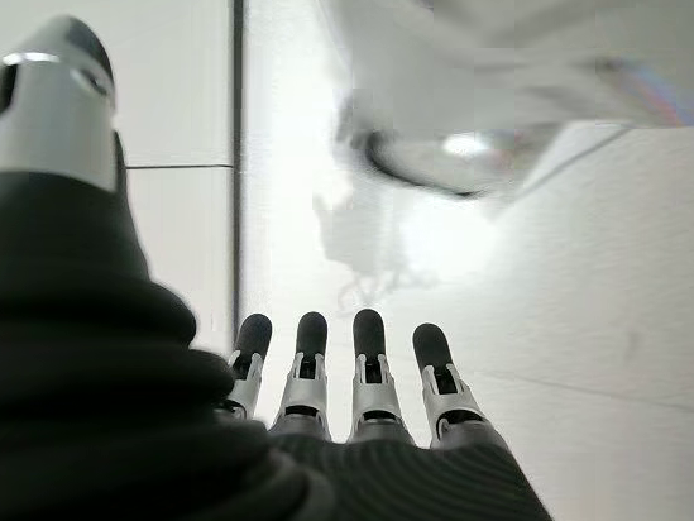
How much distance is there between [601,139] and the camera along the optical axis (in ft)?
1.902

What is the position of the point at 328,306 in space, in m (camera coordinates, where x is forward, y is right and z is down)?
(0.668, -0.032, 0.077)

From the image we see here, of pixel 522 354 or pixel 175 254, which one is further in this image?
pixel 522 354

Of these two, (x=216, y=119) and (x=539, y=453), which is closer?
(x=216, y=119)

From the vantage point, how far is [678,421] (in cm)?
66.3

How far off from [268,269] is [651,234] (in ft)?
1.854

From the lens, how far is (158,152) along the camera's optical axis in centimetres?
41.0

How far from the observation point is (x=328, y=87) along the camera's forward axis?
0.584m

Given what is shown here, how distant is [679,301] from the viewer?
619 mm

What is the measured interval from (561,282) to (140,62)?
2.055 feet

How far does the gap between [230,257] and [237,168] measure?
138 millimetres

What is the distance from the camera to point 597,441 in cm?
69.2

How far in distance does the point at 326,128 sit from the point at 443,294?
32.3 centimetres

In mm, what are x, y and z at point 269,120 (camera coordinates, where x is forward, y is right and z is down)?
(599, -119, -215)

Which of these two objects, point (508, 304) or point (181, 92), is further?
point (508, 304)

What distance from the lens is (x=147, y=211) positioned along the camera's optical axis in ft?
1.326

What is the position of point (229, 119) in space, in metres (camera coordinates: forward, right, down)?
(0.545, -0.165, -0.198)

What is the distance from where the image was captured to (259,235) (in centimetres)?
64.5

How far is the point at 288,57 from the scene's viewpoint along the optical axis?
0.574 metres

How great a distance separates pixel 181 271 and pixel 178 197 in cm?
9.2

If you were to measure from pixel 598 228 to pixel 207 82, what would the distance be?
0.576m
